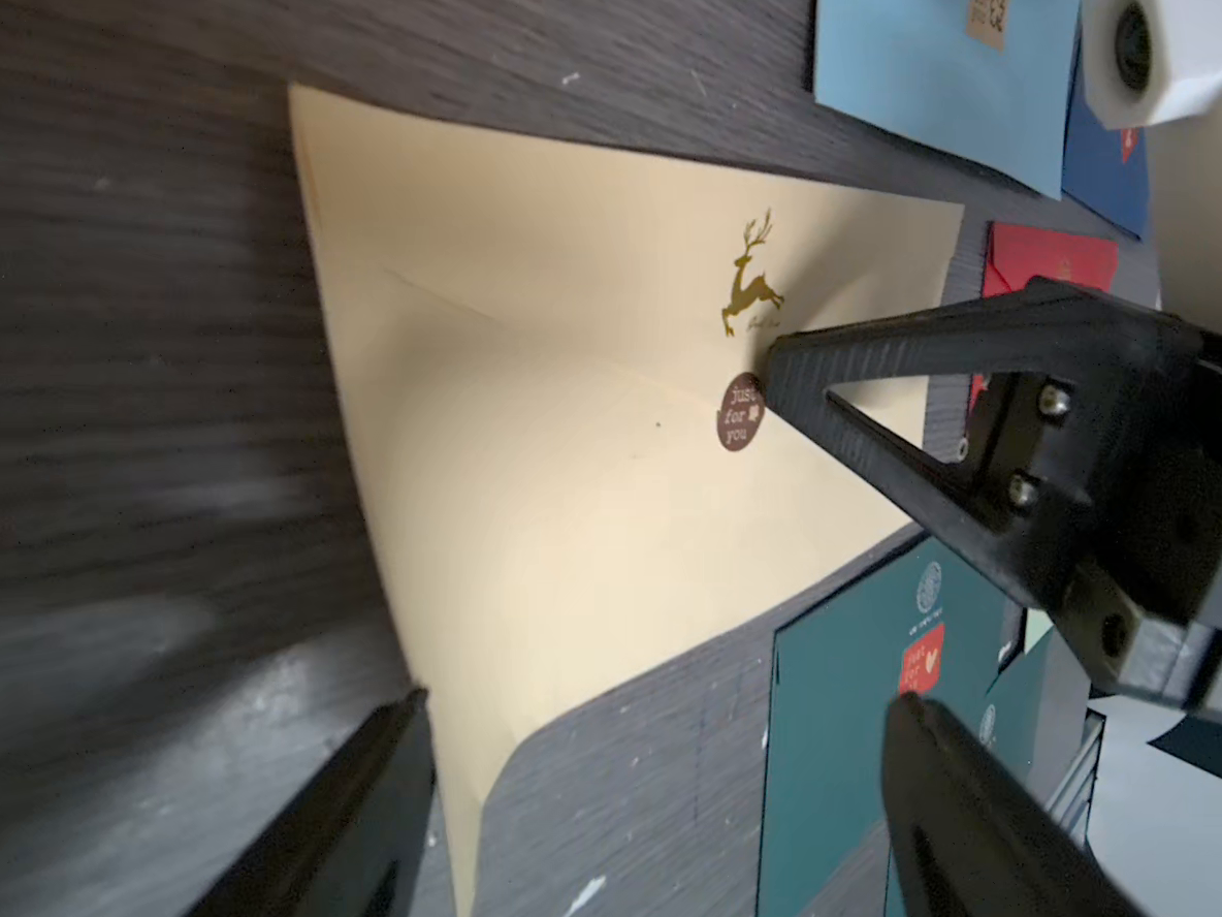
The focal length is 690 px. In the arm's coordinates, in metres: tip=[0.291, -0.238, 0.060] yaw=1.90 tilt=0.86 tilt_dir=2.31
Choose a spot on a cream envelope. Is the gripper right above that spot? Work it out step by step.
Cream envelope: pixel (580, 454)
Where the gripper would land: (468, 629)
Gap right in the picture ≈ 0.025 m
Gap up in the picture ≈ 0.025 m
Picture right, in the arm's axes = (cos(yaw), sin(yaw)) = (cos(1.90), sin(1.90)) = (-0.323, 0.946)
Picture up, in the arm's axes = (-sin(yaw), cos(yaw)) = (-0.946, -0.323)
Move = gap right × picture right + gap up × picture up = 0.025 × (-0.323, 0.946) + 0.025 × (-0.946, -0.323) = (-0.032, 0.016) m
New position = tip + move = (0.291, -0.238) + (-0.032, 0.016) = (0.259, -0.222) m
Length of the move = √((-0.032)² + 0.016²) = 0.036 m
Lined up (within 0.02 m)? 0.036 ≥ 0.02, so no
